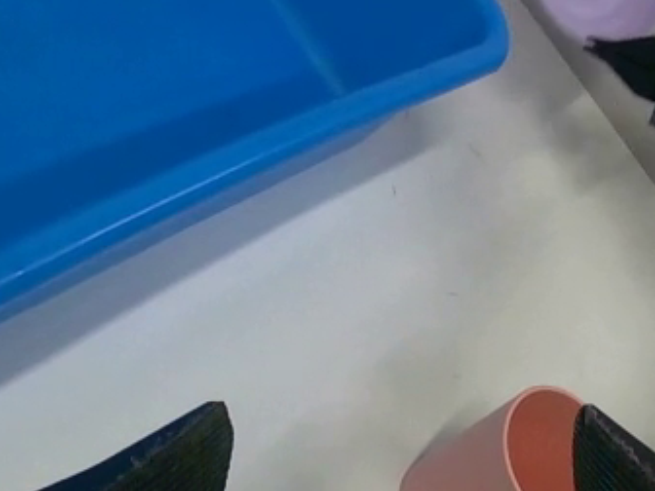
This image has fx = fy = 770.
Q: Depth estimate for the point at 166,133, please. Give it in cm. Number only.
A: 54.1
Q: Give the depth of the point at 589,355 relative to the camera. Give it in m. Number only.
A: 0.653
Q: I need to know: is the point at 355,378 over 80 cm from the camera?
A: No
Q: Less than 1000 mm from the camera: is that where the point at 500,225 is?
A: Yes
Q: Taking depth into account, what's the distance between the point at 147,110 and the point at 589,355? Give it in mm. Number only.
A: 412
